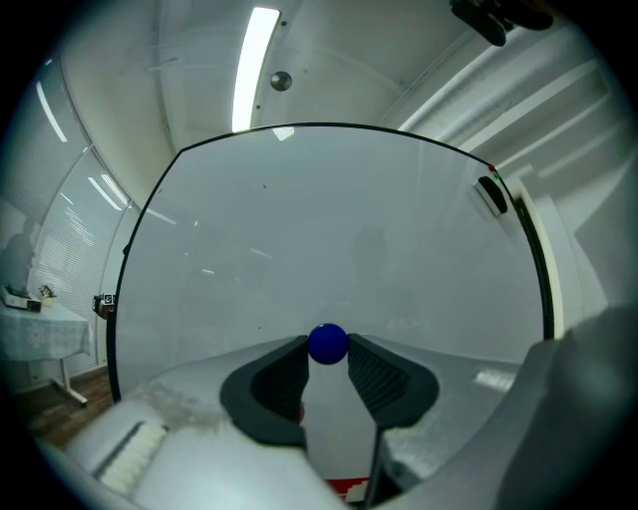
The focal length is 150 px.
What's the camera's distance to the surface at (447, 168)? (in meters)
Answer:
0.29 m
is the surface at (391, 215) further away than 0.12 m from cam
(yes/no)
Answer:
yes
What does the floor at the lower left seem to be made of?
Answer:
Wood or wood-look laminate.
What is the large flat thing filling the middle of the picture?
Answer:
It is a whiteboard with a thin dark frame.
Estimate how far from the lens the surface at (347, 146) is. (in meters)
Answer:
0.31 m
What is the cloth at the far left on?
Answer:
A table.
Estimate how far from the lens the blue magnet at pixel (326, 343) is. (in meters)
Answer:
0.10 m
